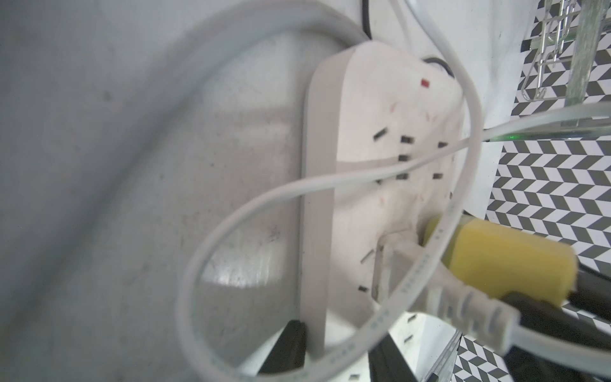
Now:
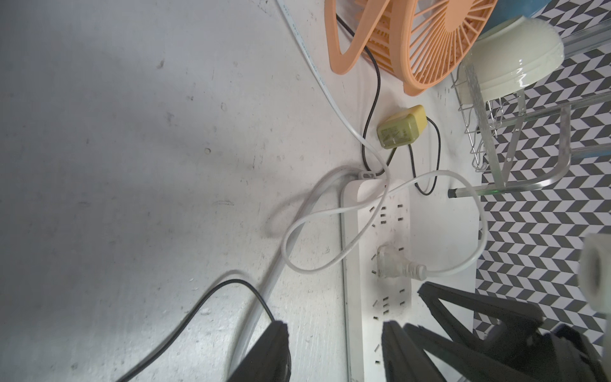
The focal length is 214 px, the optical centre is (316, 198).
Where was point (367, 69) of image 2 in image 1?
out of view
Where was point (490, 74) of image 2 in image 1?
out of view
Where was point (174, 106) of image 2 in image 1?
out of view
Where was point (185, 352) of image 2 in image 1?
out of view
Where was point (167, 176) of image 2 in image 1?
out of view
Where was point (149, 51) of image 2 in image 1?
out of view
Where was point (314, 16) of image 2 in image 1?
out of view
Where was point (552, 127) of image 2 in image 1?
out of view
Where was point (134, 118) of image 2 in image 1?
out of view
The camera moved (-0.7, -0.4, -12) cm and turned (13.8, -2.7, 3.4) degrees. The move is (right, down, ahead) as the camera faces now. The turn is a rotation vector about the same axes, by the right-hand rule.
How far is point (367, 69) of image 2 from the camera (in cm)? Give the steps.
In image 1: out of view, so can't triangulate
Depth by eye ≈ 26.1 cm
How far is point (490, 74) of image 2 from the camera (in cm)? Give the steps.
In image 1: out of view, so can't triangulate
Depth by eye ≈ 27.4 cm
